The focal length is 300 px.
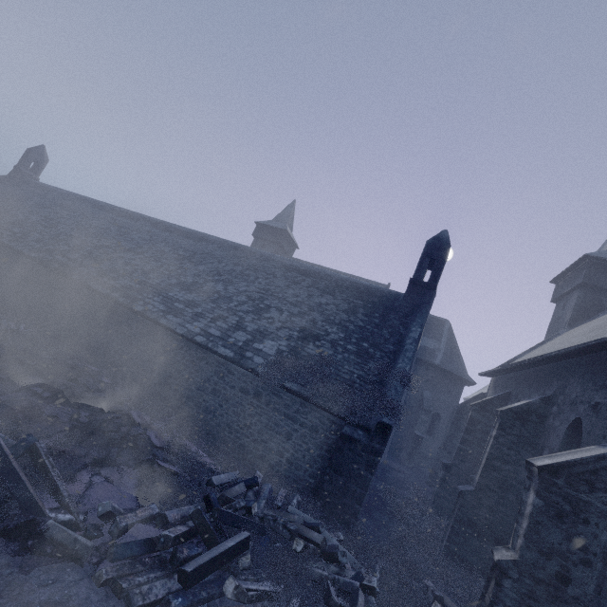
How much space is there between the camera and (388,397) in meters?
9.23

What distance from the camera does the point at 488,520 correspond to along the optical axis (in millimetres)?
9055

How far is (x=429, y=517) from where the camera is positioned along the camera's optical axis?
11180 mm

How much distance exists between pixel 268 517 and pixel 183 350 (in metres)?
7.14

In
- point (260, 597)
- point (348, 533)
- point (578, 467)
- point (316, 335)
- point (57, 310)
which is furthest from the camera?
point (57, 310)

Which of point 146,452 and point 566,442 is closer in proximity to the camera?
point 146,452

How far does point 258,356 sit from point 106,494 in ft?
20.2

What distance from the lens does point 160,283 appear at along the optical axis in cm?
1530

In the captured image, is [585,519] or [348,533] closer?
[585,519]

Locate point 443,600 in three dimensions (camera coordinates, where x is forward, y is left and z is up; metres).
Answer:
(6.28, -2.89, -6.15)

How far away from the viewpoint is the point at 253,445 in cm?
1002

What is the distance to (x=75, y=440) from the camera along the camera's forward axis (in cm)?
660

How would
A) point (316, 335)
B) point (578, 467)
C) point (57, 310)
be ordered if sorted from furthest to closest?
point (57, 310) → point (316, 335) → point (578, 467)

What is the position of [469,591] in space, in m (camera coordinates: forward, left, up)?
(7.78, -4.27, -7.38)

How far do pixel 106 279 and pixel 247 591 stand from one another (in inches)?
583

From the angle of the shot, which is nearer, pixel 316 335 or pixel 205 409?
pixel 205 409

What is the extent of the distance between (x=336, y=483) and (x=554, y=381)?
7568mm

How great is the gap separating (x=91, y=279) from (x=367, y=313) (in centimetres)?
1369

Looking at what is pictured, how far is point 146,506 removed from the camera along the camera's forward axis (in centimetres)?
552

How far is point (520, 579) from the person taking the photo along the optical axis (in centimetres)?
540

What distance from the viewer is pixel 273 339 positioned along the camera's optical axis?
1216 centimetres

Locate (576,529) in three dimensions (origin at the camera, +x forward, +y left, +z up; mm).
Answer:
(5363, -4819, -3997)

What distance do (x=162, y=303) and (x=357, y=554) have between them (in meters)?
11.7
